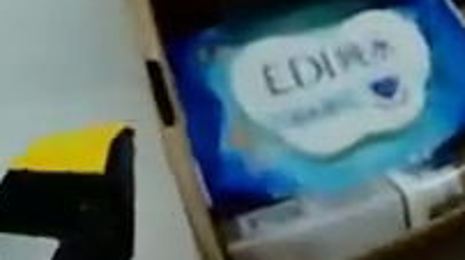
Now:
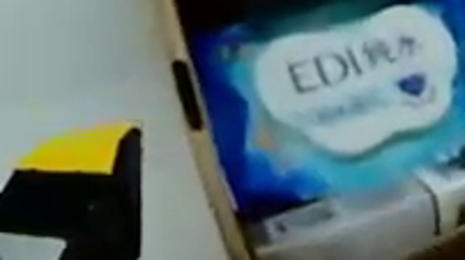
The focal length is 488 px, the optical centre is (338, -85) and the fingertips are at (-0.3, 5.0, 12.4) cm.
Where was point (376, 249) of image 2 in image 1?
[344, 246]
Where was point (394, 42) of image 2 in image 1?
[368, 46]
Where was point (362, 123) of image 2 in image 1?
[334, 124]
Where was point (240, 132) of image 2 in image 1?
[215, 132]
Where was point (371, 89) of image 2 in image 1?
[344, 91]
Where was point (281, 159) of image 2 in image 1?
[256, 159]
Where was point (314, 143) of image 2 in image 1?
[288, 144]
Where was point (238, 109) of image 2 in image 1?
[213, 110]
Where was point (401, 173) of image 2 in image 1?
[373, 173]
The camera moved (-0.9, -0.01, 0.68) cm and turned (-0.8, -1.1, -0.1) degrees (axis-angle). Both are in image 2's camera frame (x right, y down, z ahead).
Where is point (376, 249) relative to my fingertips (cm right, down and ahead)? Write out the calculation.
Same point in image 1: (344, 246)
Lens distortion: too large to triangulate
Depth ≈ 16.5 cm
Right of the camera ≈ 1.6 cm
Down from the camera ≈ 13.7 cm
Offset = (right, down, depth) − fingertips = (1.6, 13.7, 16.5) − (-0.3, 5.0, 12.4) = (1.9, 8.7, 4.1) cm
If I closed now, would that point be between the fingertips? no
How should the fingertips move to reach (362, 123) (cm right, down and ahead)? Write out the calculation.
Same point in image 1: (334, 124)
Lens distortion: too large to triangulate
Depth ≈ 22.2 cm
Right of the camera ≈ 1.2 cm
Down from the camera ≈ 10.1 cm
Offset = (right, down, depth) − fingertips = (1.2, 10.1, 22.2) − (-0.3, 5.0, 12.4) = (1.5, 5.1, 9.8) cm
If I closed now, would that point be between the fingertips? no
